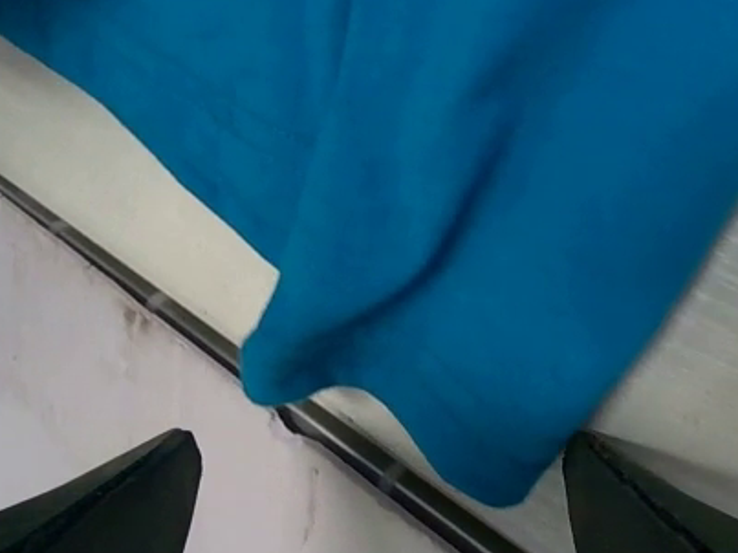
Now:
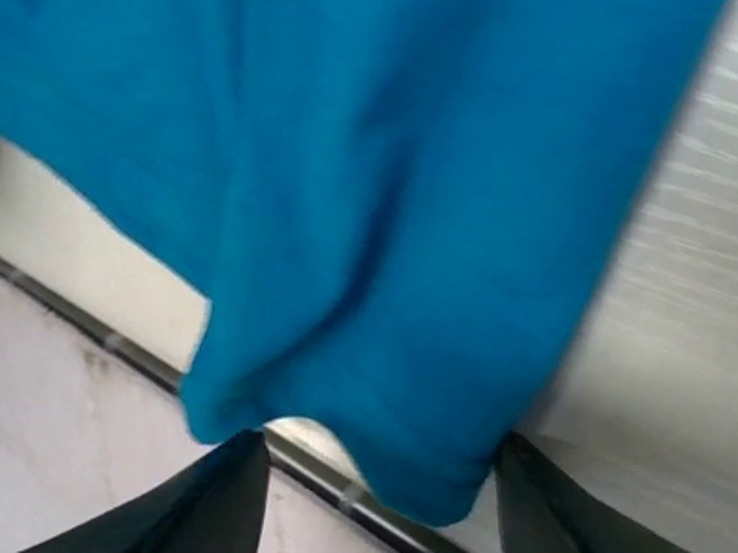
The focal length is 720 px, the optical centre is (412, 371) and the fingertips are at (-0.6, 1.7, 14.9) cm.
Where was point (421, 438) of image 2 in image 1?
[492, 417]
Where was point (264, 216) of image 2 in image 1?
[351, 182]
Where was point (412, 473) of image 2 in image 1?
[478, 451]
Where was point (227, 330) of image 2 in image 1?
[299, 291]
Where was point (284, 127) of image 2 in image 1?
[382, 96]
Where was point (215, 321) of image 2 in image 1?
[283, 284]
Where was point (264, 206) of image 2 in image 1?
[352, 171]
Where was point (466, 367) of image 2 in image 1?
[538, 350]
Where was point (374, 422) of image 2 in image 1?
[440, 397]
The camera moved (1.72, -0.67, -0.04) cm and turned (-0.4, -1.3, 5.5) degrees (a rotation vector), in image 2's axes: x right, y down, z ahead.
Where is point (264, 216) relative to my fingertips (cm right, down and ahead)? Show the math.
In image 1: (351, 182)
Lens distortion: small
Without the rotation = (351, 182) rotated by (0.4, 1.3, -5.5) degrees = (349, 183)
Parallax in x = 349 - 264 = 85 px
Pixels from centre = 349 - 412 = -63 px
Depth = (focal length × move right - pixels from centre × move ahead) / parallax = (720 × 1.72 - (-63) × (-0.04)) / 85 = (1238.4 - 2.52) / 85 = 1235.88 / 85 = 14.5 cm
Right of the camera = (x - centre x) × depth / focal length = (264 - 412) × 14.5 / 720 = -3.0 cm
Down from the camera = (y - centre y) × depth / focal length = (216 - 371) × 14.5 / 720 = -3.1 cm
From the fingertips = (right, down, depth) - fingertips = (-3.0, -3.1, 14.5) - (-0.6, 1.7, 14.9) = (-2.4, -4.8, -0.4) cm
Is that point where the fingertips would close? no
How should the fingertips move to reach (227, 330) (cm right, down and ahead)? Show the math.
In image 1: (299, 291)
Lens distortion: small
Without the rotation = (299, 291) rotated by (0.4, 1.3, -5.5) degrees = (308, 297)
Parallax in x = 308 - 227 = 81 px
Pixels from centre = 308 - 412 = -104 px
Depth = (focal length × move right - pixels from centre × move ahead) / parallax = (720 × 1.72 - (-104) × (-0.04)) / 81 = (1238.4 - 4.16) / 81 = 1234.24 / 81 = 15.2 cm
Right of the camera = (x - centre x) × depth / focal length = (227 - 412) × 15.2 / 720 = -3.9 cm
Down from the camera = (y - centre y) × depth / focal length = (330 - 371) × 15.2 / 720 = -0.9 cm
From the fingertips = (right, down, depth) - fingertips = (-3.9, -0.9, 15.2) - (-0.6, 1.7, 14.9) = (-3.3, -2.6, 0.3) cm
Is that point where the fingertips would close? no
